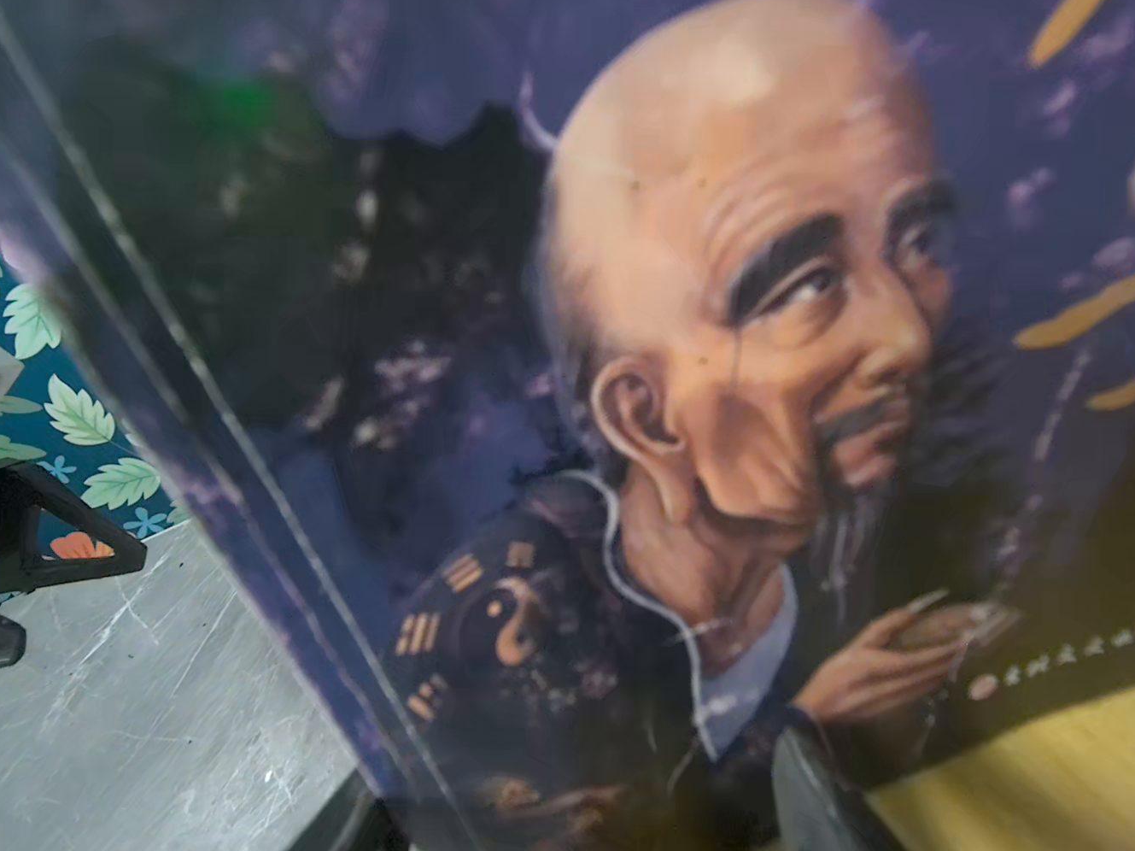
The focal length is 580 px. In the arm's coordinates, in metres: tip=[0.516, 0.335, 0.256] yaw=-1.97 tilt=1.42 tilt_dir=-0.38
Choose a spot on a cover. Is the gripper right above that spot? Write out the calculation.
Cover: pixel (708, 335)
Going straight down, the gripper lands at: (581, 759)
Error right in the picture: about 0.023 m
Error up in the picture: about 0.005 m
Picture right, in the arm's axes = (cos(yaw), sin(yaw)) = (cos(-1.97), sin(-1.97)) = (-0.389, -0.921)
Picture up, in the arm's axes = (-sin(yaw), cos(yaw)) = (0.921, -0.389)
Move = error right * picture right + error up * picture up = 0.023 * (-0.389, -0.921) + 0.005 * (0.921, -0.389) = (-0.004, -0.023) m
Target = tip + move = (0.516, 0.335) + (-0.004, -0.023) = (0.512, 0.312) m
Distance to move = sqrt((-0.004)^2 + (-0.023)^2) = 0.023 m
Lined up (within 0.02 m)? 0.023 >= 0.02, so no
